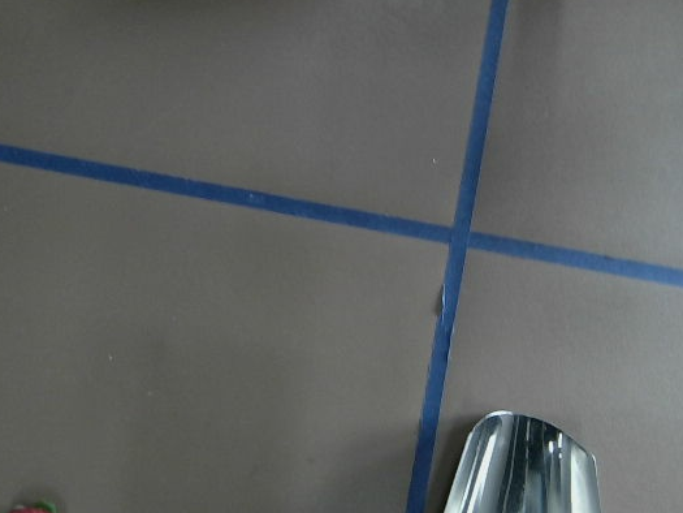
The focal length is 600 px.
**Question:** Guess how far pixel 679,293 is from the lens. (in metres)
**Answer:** It's 0.35 m away.

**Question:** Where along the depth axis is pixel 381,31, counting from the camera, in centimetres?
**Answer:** About 36 cm from the camera.

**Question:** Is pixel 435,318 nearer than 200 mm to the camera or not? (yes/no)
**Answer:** no

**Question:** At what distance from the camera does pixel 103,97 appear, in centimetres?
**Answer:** Maybe 35 cm.

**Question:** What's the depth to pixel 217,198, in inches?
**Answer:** 14 in or so.

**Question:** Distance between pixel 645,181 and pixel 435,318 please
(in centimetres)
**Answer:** About 15 cm apart.

